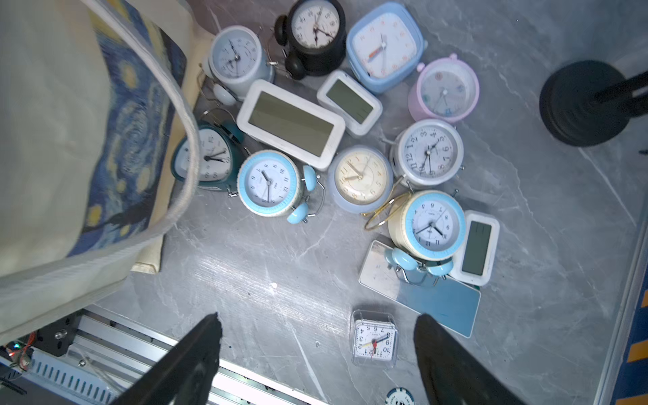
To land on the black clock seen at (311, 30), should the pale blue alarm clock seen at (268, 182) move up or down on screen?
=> Up
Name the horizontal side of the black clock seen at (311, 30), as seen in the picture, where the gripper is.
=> Right
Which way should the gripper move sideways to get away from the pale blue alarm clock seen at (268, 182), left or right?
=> Right
